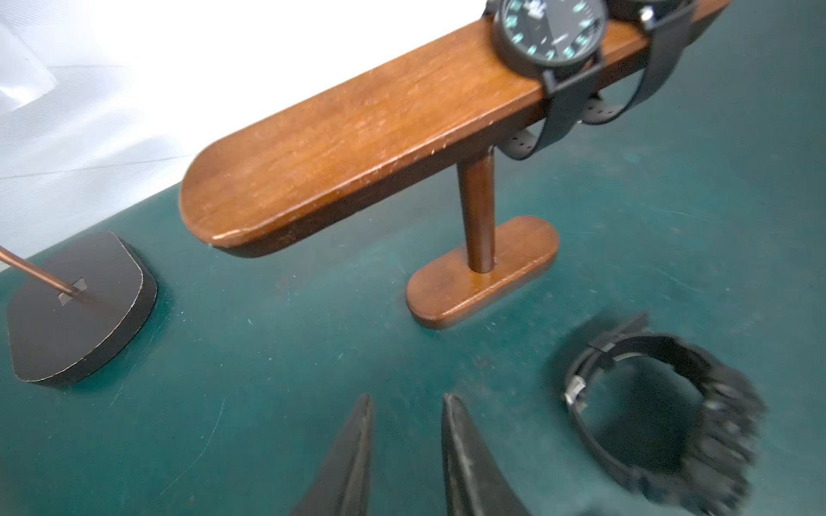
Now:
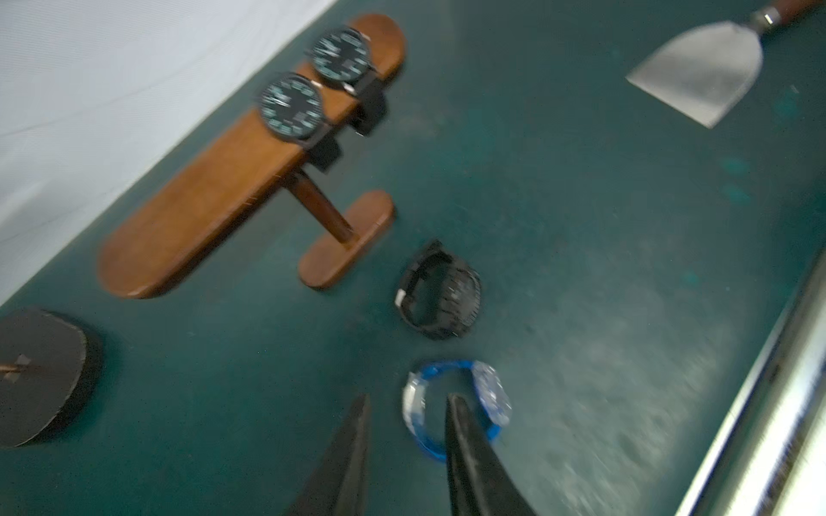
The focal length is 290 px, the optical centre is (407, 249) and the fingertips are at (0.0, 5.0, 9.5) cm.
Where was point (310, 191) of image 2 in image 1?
[487, 178]
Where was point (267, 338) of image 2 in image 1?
[340, 366]
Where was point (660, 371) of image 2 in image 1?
out of view
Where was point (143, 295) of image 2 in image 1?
[229, 245]
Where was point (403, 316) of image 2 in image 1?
[577, 422]
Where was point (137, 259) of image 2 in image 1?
[243, 185]
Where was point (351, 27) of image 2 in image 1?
out of view
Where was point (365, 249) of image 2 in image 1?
[504, 292]
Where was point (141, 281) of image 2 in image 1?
[236, 220]
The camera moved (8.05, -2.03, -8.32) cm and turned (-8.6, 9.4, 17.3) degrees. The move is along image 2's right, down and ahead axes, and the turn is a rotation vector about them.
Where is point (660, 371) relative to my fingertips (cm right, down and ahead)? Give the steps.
In image 1: out of view, so can't triangulate
Depth ~ 20.7 cm
Right of the camera ~ 18.1 cm
Down from the camera ~ 8.2 cm
Offset = (right, down, depth) - fingertips = (18.1, 8.2, 20.7) - (0.0, 5.0, 9.5) = (18.1, 3.2, 11.2) cm
Between the fingers? no
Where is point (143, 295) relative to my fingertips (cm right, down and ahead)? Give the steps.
In image 1: (229, 245)
Lens distortion: small, but non-square pixels can throw off triangulation
Depth ~ 14.9 cm
Right of the camera ~ -13.6 cm
Down from the camera ~ 2.2 cm
Offset = (right, down, depth) - fingertips = (-13.6, 2.2, 14.9) - (0.0, 5.0, 9.5) = (-13.6, -2.8, 5.4) cm
Between the fingers? no
